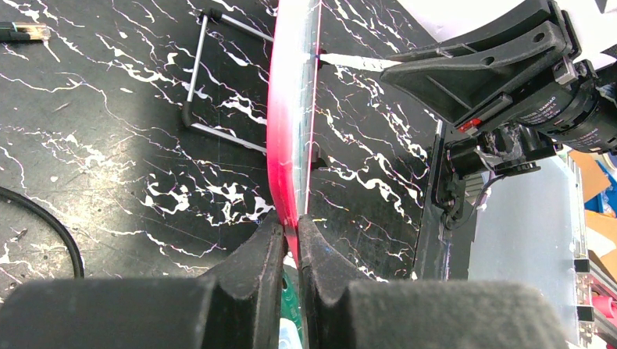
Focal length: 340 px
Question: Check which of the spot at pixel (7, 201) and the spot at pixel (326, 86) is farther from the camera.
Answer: the spot at pixel (326, 86)

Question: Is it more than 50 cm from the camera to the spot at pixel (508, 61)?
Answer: no

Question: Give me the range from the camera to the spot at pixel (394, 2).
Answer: around 62.4 cm

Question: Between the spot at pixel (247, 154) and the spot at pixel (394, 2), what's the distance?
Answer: around 45.0 cm

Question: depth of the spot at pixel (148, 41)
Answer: around 33.4 cm

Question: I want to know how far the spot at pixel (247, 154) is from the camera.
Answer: around 36.8 cm

